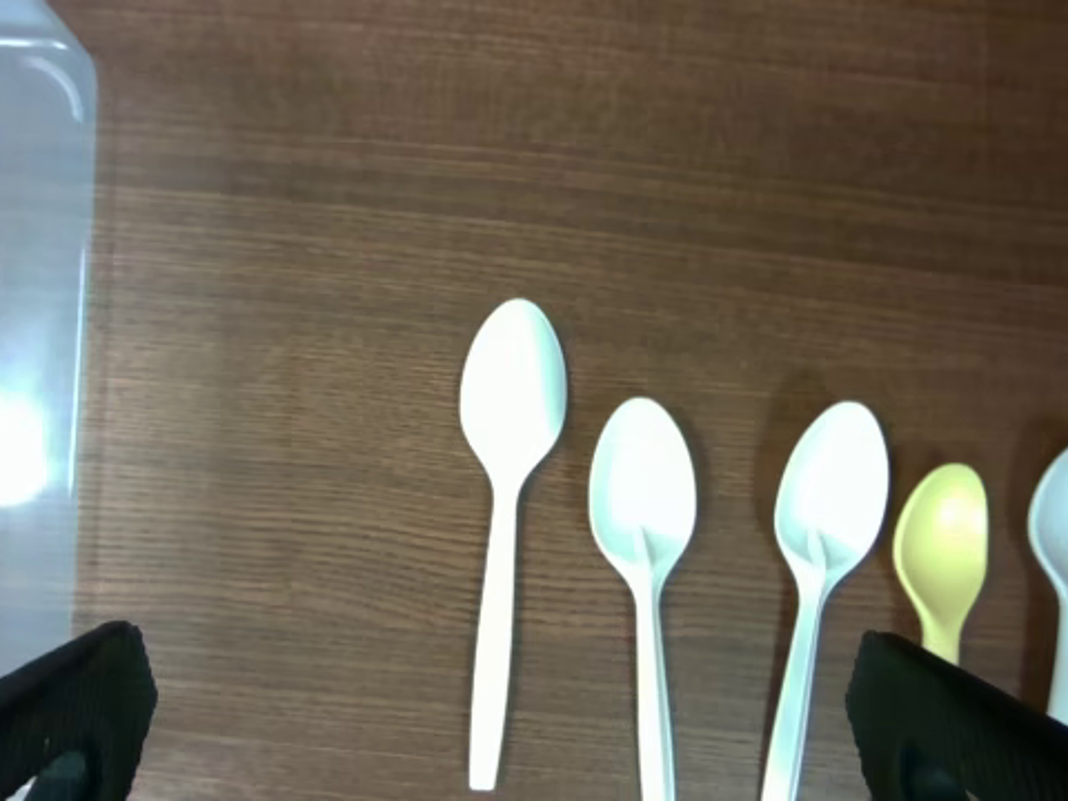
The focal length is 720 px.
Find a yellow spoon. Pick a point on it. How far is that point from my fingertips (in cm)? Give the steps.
Where the fingertips would meet: pixel (496, 663), depth ≈ 9.5 cm
Yellow spoon: pixel (942, 526), depth ≈ 24.6 cm
Forward = object depth − fingertip depth = 24.6 − 9.5 = 15.1 cm
Right of the fingertips ≈ 15.3 cm
Down from the fingertips ≈ 0.9 cm
Straight-line distance = √(forward² + right² + down²) = √(15.1² + 15.3² + 0.9²) = 21.5 cm
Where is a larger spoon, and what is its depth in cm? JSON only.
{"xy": [512, 379], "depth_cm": 25.4}
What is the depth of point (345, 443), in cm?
25.4
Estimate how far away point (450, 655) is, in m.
0.25
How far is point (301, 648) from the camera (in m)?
0.25
